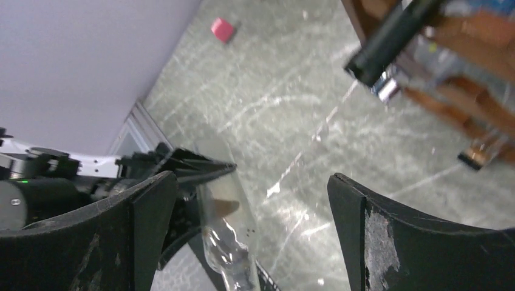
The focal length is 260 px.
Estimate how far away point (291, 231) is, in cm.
47.9
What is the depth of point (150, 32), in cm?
69.9
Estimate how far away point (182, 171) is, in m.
0.29
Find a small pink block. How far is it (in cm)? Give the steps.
Location: (222, 30)
Endpoints: (213, 22), (230, 36)
Size in the image = √((230 − 213)² + (36 − 22)²) = 22 px
Physical size ≈ 4.8 cm
Depth = focal length × physical size / size in the image = 260 × 4.8 / 22 = 56.7 cm
